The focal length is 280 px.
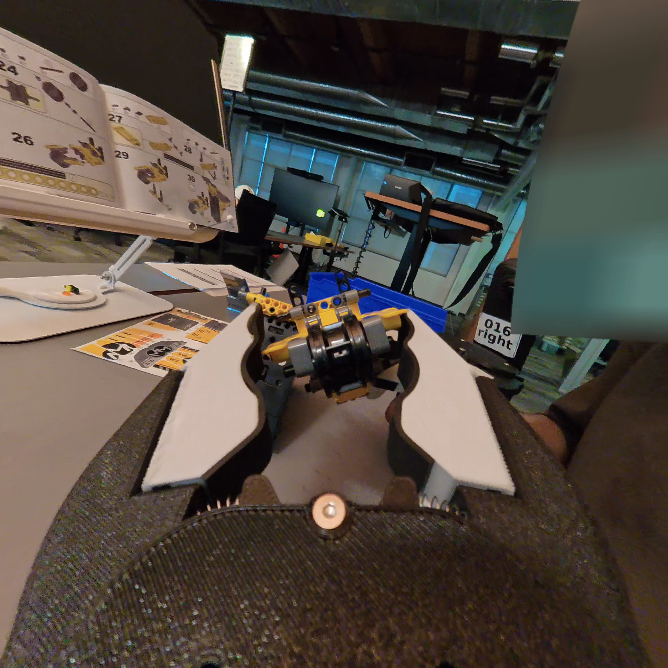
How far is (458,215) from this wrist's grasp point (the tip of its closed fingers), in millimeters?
1783

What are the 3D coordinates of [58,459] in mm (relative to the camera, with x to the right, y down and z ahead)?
(-184, 84, 187)

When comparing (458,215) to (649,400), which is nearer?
(649,400)

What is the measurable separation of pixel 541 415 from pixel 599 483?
15.7cm

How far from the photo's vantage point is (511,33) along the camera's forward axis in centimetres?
203.9

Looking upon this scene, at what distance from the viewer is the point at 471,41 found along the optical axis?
290.5cm

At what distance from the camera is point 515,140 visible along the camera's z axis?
12.480 feet

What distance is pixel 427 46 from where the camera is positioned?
319.1 cm

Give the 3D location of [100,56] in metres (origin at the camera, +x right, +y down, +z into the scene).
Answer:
(-0.244, -0.291, 0.293)

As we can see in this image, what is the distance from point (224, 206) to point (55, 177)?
0.214m

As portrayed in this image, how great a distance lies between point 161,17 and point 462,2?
271.3 centimetres

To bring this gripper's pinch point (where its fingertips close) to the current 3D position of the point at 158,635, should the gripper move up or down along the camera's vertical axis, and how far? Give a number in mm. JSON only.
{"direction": "down", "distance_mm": 56}

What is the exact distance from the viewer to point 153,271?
23.86 inches

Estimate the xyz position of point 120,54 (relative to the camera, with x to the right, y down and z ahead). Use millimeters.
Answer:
(-236, -309, 310)

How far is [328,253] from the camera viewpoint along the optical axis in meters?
4.700

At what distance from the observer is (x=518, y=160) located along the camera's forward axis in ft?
14.195

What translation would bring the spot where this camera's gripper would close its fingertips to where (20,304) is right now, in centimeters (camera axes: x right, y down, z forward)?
(-37.0, -2.1, 17.8)

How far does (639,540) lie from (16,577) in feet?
1.226

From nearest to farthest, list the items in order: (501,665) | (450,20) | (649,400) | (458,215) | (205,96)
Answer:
(501,665) → (649,400) → (205,96) → (458,215) → (450,20)

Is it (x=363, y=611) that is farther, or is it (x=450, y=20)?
(x=450, y=20)

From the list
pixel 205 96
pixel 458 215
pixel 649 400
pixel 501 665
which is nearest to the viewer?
pixel 501 665

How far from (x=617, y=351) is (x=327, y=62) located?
5527 millimetres

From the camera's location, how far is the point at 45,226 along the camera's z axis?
324.3 centimetres

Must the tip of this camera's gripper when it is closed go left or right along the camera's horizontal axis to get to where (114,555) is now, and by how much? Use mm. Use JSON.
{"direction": "left", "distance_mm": 39}

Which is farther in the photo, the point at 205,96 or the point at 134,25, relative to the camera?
the point at 205,96

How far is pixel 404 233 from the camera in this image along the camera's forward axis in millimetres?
2554

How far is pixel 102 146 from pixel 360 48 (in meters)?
4.824
